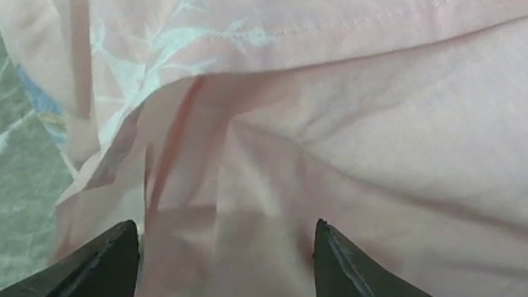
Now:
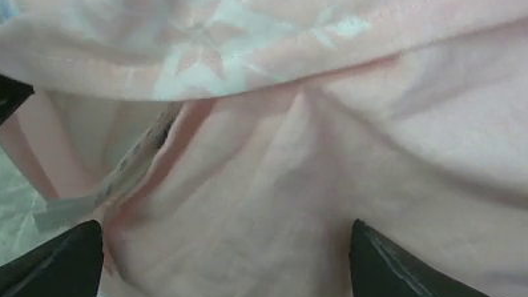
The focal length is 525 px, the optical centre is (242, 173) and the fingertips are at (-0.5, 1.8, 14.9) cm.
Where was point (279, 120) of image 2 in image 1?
[221, 148]
